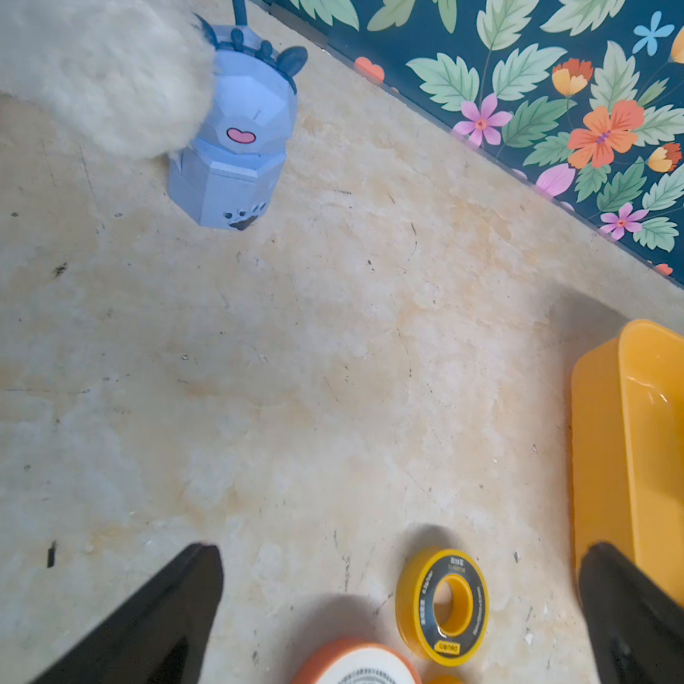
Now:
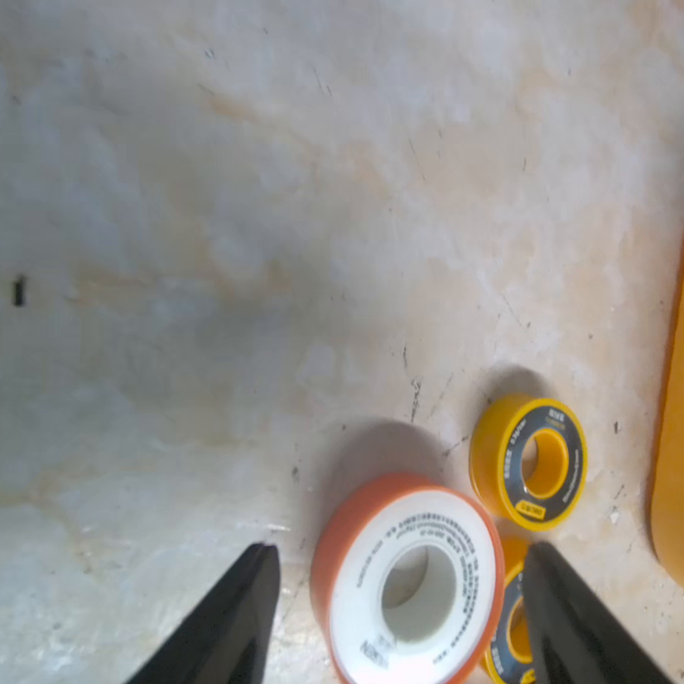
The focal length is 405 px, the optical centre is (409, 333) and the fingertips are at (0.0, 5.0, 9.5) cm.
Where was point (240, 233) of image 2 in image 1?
[207, 474]
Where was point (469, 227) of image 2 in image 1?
[374, 427]
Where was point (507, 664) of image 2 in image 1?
out of view
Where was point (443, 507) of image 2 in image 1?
[372, 661]
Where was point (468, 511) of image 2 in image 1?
[393, 661]
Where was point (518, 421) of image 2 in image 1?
[426, 573]
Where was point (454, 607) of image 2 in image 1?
out of view
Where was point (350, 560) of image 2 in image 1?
out of view
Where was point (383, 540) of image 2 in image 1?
out of view
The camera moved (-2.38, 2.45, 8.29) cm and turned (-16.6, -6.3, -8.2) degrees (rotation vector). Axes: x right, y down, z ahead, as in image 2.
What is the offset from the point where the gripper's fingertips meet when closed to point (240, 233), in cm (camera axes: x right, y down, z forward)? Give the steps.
In image 1: (207, 474)
Lens distortion: small, but non-square pixels can throw off triangulation
Depth by eye ≈ 14.5 cm
Right of the camera ≈ -6.0 cm
Down from the camera ≈ -3.4 cm
Offset = (right, down, depth) − fingertips = (-6.0, -3.4, 14.5) − (0.0, 5.0, 9.5) = (-6.0, -8.4, 5.0) cm
Would the fingertips close on that exact spot? no
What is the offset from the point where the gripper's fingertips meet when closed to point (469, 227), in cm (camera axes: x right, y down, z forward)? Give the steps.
In image 1: (374, 427)
Lens distortion: small, but non-square pixels can throw off triangulation
Depth by eye ≈ 19.0 cm
Right of the camera ≈ 2.8 cm
Down from the camera ≈ -4.6 cm
Offset = (right, down, depth) − fingertips = (2.8, -4.6, 19.0) − (0.0, 5.0, 9.5) = (2.8, -9.6, 9.5) cm
Would the fingertips close on that exact spot? no
